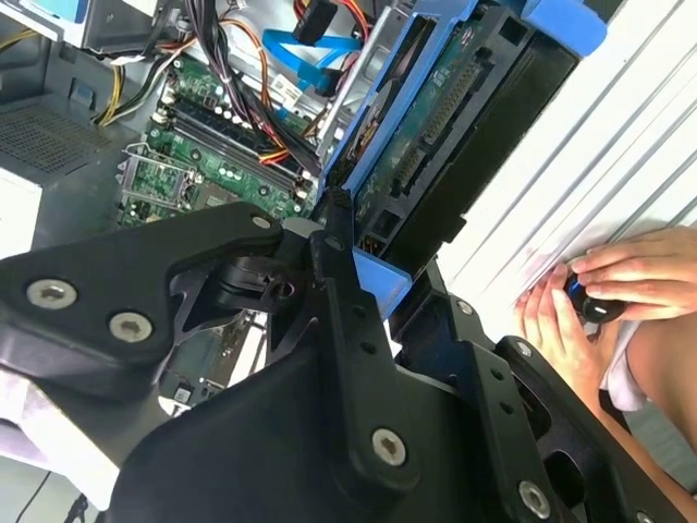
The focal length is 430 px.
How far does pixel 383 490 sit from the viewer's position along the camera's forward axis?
2.26 inches

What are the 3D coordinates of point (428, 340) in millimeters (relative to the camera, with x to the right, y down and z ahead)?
(23, 23, 123)

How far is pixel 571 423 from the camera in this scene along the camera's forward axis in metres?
0.096

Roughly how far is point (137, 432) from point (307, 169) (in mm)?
308

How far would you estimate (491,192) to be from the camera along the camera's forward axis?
45.1 cm

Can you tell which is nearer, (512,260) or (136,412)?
(136,412)

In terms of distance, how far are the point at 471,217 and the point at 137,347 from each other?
0.439 meters

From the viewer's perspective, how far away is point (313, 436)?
67 millimetres

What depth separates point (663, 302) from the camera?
41.9 cm

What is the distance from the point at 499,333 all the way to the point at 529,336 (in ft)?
0.159

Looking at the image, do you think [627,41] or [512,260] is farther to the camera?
[512,260]

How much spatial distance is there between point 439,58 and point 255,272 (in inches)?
3.06

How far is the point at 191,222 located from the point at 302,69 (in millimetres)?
168

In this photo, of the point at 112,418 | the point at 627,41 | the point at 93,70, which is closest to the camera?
the point at 112,418

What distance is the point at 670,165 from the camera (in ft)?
1.400

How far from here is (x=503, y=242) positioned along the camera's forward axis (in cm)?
47.9

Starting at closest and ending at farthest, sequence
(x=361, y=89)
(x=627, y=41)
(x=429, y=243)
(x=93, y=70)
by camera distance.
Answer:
(x=429, y=243)
(x=361, y=89)
(x=627, y=41)
(x=93, y=70)

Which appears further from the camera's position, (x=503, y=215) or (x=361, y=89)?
(x=503, y=215)

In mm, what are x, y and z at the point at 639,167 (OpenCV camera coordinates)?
(295, -93, 429)

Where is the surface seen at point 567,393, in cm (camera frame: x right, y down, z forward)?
(5.3, 3.2, 10.3)

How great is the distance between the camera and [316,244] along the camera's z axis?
0.362 feet

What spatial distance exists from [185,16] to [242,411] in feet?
1.217

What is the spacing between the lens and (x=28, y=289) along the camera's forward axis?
62mm
